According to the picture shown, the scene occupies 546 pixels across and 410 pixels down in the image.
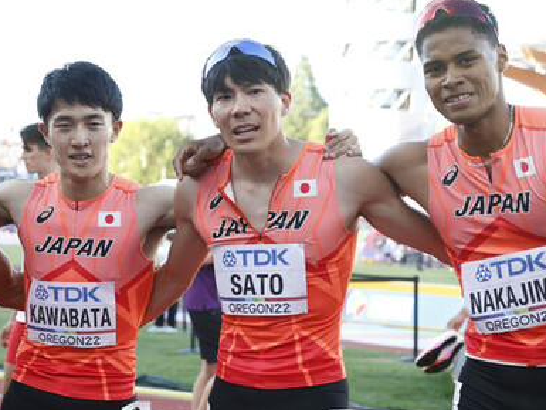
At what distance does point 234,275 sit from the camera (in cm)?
355

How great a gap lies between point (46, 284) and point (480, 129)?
1673mm

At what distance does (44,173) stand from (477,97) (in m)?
4.03

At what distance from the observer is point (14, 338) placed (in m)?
6.20

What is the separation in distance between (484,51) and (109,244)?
5.00 ft

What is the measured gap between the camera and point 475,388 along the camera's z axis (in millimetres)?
3342

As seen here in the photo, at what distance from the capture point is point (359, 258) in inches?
1647

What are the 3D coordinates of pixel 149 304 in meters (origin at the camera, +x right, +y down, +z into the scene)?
(-0.49, 0.39, 4.00)

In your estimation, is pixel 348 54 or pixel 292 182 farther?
pixel 348 54

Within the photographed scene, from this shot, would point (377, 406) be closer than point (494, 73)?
No

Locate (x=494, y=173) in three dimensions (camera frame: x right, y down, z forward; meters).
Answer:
(0.71, -0.10, 3.31)

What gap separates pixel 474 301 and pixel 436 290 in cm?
1706

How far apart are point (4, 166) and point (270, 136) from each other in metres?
66.2

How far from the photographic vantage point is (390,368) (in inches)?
530

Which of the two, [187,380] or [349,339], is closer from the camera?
[187,380]

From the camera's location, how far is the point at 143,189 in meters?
3.97

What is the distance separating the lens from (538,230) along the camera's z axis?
127 inches

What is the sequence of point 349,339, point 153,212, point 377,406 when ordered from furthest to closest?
point 349,339 → point 377,406 → point 153,212

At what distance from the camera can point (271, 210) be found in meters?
3.61

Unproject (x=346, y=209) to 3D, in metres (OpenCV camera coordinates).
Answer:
(0.26, 0.02, 3.59)

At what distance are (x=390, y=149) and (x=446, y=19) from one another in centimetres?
56

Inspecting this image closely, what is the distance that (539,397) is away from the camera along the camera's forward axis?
127 inches

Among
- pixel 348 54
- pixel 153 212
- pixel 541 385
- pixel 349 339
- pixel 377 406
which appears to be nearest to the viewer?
pixel 541 385
